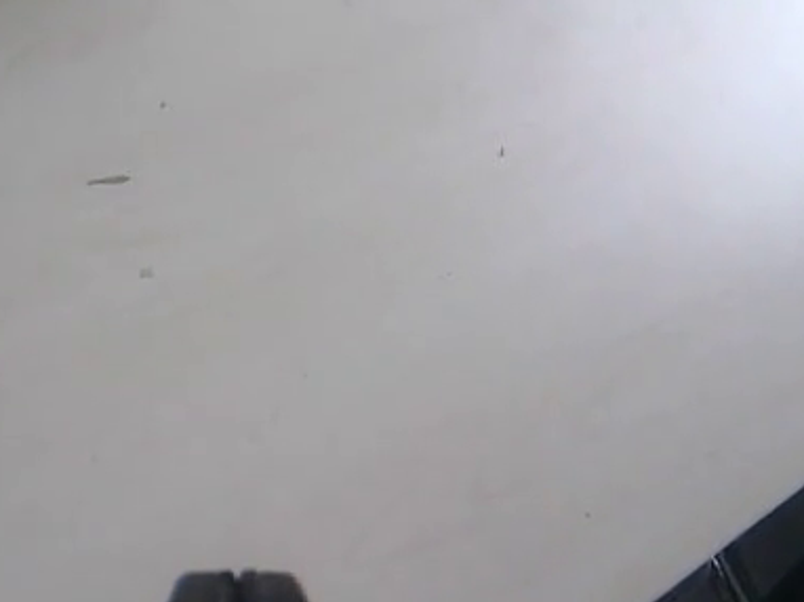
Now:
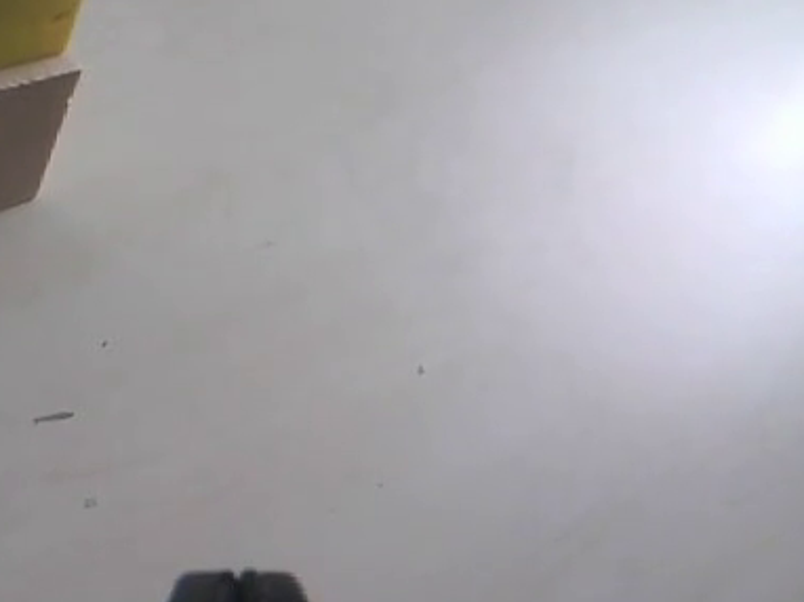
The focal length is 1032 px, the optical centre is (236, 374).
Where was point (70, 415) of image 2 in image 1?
[125, 179]
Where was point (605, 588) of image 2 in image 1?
[673, 393]
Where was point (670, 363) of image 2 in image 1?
[770, 161]
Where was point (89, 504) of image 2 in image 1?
[142, 274]
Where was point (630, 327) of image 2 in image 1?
[731, 119]
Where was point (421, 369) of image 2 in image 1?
[501, 153]
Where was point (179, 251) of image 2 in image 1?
[246, 7]
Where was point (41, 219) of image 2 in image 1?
out of view
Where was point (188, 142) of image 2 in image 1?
out of view
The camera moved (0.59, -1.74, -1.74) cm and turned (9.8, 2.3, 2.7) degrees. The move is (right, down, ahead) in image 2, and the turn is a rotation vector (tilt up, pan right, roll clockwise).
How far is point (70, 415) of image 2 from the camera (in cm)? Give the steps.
In image 1: (125, 179)
Lens distortion: small
Without the rotation = (125, 179) rotated by (-9.8, -2.3, -2.7) degrees = (80, 364)
Shift in y = 364 - 415 = -51 px
Pixels from centre = 364 - 374 = -10 px
Depth = (focal length * move down - pixels from centre * move ahead) / shift = (1032 * (-1.74) - (-10) * (-1.74)) / (-51) = (-1795.68 - 17.4) / (-51) = -1813.08 / (-51) = 35.6 cm
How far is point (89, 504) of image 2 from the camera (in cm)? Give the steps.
In image 1: (142, 274)
Lens distortion: small
Without the rotation = (142, 274) rotated by (-9.8, -2.3, -2.7) degrees = (100, 456)
Shift in y = 456 - 504 = -48 px
Pixels from centre = 456 - 374 = 82 px
Depth = (focal length * move down - pixels from centre * move ahead) / shift = (1032 * (-1.74) - 82 * (-1.74)) / (-48) = (-1795.68 - (-142.68)) / (-48) = -1653 / (-48) = 34.4 cm
